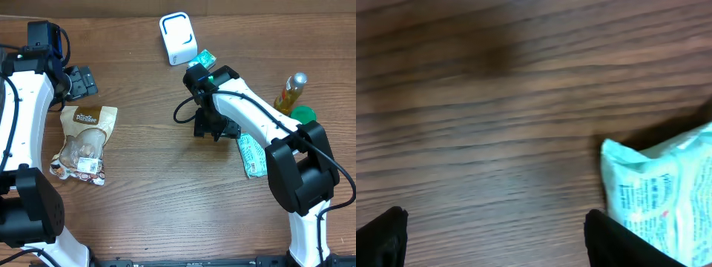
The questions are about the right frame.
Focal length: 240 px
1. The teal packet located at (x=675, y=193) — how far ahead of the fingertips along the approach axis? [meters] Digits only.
0.024
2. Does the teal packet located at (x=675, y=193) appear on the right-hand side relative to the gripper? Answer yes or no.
Yes
